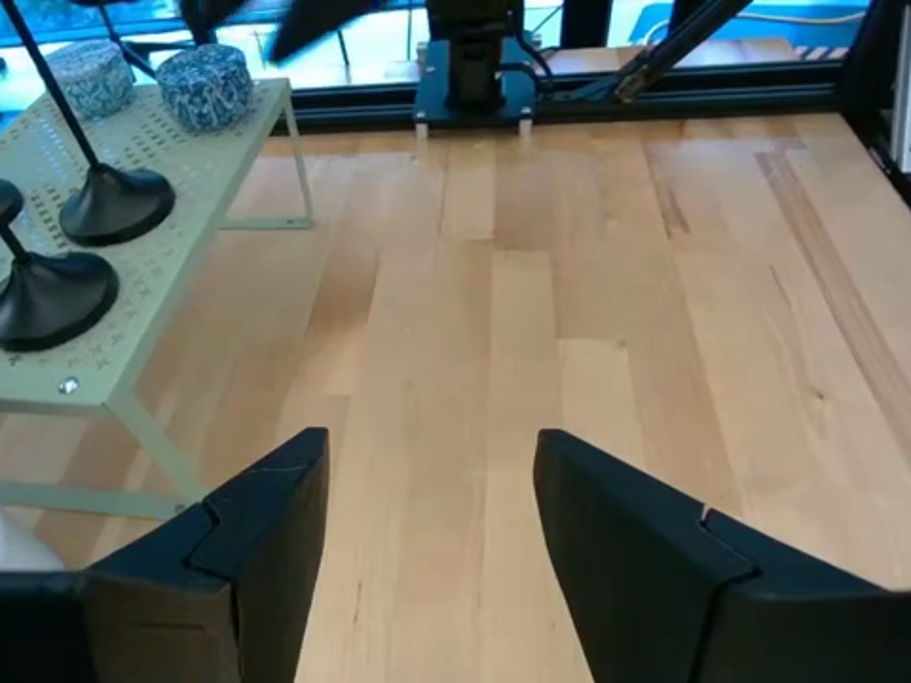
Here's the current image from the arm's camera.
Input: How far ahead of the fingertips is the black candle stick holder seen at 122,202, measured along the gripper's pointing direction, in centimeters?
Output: 26.6 centimeters more.
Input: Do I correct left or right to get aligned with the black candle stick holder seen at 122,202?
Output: I'd say left.
